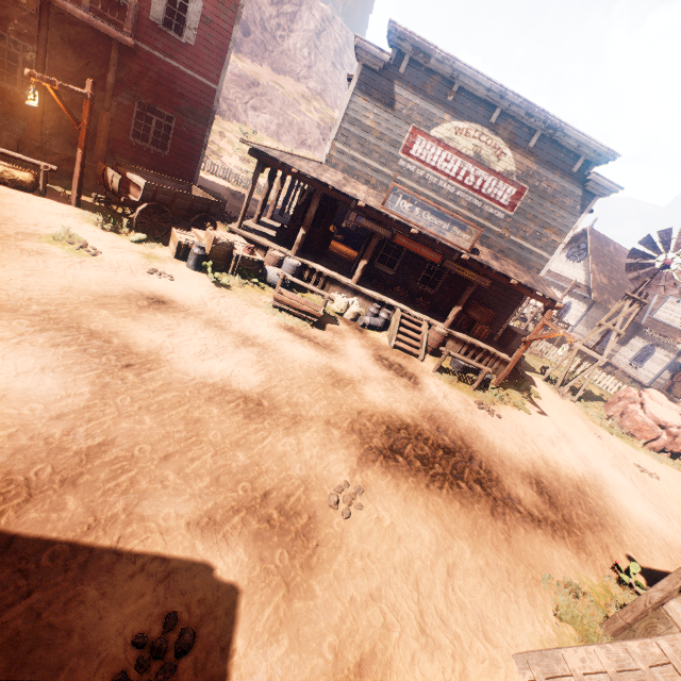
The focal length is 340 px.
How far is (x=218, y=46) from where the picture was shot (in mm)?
13188

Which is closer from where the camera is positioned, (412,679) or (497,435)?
(412,679)

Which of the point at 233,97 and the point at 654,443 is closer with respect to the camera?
the point at 654,443

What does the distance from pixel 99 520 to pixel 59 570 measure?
51cm

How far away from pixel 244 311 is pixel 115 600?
6911mm

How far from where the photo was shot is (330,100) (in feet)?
203

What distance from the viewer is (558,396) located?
16078 millimetres

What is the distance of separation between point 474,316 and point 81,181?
46.4ft

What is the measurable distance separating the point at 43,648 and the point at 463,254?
40.7 feet

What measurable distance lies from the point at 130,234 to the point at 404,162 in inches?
382

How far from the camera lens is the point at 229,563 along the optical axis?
3709 mm

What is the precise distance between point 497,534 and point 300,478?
3733mm

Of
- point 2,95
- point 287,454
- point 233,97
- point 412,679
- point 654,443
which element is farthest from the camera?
point 233,97

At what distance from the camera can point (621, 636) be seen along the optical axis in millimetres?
4988

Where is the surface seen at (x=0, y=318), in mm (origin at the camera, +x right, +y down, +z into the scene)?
(-5238, -336, 5246)

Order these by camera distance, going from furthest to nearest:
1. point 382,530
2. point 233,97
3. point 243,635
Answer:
1. point 233,97
2. point 382,530
3. point 243,635

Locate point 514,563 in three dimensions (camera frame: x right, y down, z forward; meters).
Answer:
(2.85, 3.65, 5.58)

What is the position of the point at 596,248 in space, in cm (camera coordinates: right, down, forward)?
(2281, -820, 3034)

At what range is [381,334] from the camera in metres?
12.5

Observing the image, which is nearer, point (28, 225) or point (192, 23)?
point (28, 225)

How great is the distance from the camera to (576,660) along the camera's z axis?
419 centimetres

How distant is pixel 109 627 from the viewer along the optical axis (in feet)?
9.45

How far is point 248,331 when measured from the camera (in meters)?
8.30
